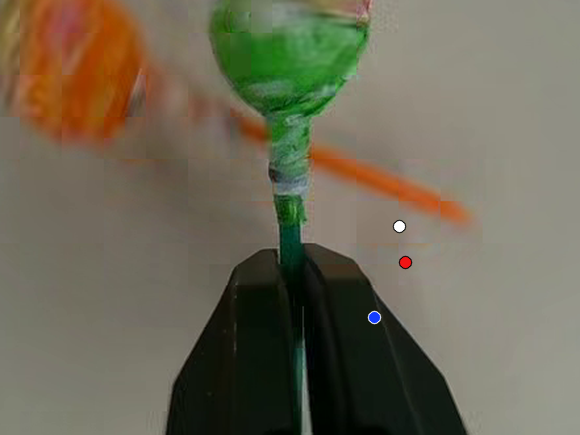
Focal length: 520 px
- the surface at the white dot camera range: 12 centimetres.
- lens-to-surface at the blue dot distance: 7 centimetres.
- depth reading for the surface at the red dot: 12 centimetres.
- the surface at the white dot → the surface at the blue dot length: 5 centimetres.
